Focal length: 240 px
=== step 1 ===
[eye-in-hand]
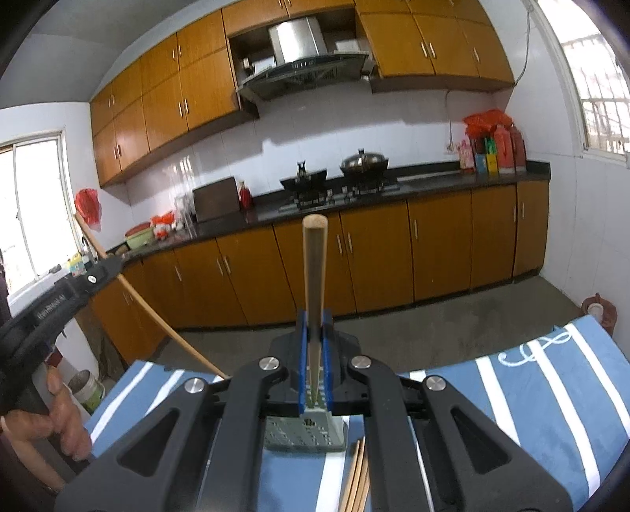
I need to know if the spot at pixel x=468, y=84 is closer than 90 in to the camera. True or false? True.
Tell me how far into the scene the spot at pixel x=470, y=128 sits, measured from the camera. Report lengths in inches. 54.0 in.
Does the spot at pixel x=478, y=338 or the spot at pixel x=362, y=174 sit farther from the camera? The spot at pixel x=362, y=174.
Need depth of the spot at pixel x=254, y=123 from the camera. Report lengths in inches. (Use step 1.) 64.3 in.
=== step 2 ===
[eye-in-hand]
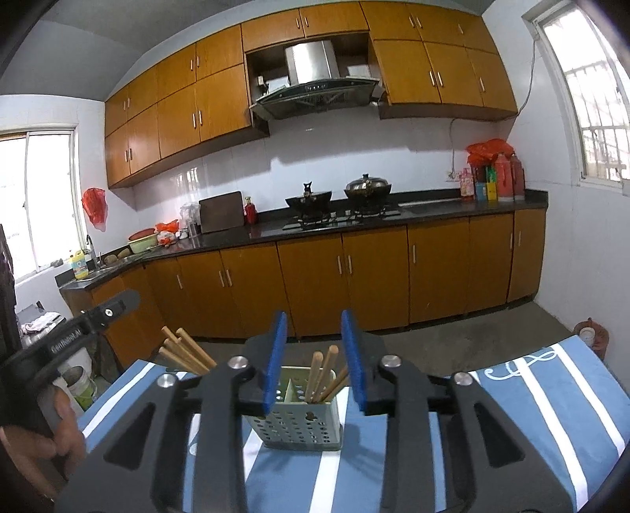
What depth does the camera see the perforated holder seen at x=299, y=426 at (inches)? 10.4 in.
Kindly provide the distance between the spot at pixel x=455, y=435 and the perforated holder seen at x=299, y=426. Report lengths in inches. 10.9 in.
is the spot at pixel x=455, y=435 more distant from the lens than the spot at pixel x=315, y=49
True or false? False.
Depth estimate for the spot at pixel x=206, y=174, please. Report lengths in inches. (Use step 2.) 74.1 in.
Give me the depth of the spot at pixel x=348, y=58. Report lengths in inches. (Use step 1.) 41.1 in.
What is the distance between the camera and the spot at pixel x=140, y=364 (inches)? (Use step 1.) 19.7 in.
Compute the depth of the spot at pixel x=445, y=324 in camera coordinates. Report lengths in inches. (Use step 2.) 56.3 in.
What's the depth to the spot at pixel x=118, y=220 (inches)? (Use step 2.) 71.3 in.
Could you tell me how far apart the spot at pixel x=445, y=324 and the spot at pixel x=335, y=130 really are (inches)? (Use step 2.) 64.0 in.
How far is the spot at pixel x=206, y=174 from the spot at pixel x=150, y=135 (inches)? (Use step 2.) 24.9 in.
